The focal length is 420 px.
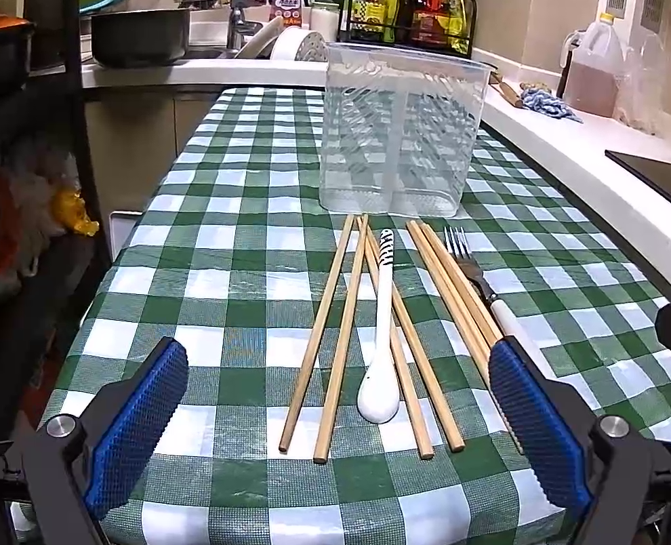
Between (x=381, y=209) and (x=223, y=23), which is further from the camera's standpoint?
(x=223, y=23)

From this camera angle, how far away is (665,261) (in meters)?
0.310

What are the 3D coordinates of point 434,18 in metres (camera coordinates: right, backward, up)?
(0.299, -1.062, 0.757)

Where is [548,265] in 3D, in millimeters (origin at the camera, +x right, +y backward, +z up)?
(195, -347, 3)

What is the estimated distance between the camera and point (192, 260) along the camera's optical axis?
31.0 centimetres

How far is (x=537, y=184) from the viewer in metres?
0.508

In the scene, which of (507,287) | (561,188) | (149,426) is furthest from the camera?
(561,188)

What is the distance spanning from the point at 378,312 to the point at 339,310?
0.093 ft

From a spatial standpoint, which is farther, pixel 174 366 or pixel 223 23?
pixel 223 23

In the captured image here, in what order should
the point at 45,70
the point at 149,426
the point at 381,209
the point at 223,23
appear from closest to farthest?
the point at 149,426, the point at 381,209, the point at 45,70, the point at 223,23

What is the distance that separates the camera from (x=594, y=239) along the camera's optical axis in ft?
1.302

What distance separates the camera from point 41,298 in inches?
26.70

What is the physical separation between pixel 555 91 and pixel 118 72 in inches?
41.69

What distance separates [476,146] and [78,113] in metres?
0.799

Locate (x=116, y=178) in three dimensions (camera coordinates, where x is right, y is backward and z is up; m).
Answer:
(-0.512, -0.856, 0.206)

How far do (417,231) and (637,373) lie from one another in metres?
0.226

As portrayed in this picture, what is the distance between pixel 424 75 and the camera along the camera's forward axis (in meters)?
0.321

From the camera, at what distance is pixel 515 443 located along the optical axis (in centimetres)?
19.9

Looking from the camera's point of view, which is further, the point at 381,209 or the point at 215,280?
the point at 381,209

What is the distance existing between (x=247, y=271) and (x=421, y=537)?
8.55 inches

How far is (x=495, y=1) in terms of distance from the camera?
0.949 metres

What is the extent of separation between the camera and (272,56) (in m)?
0.864

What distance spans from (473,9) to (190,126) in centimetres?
92.3
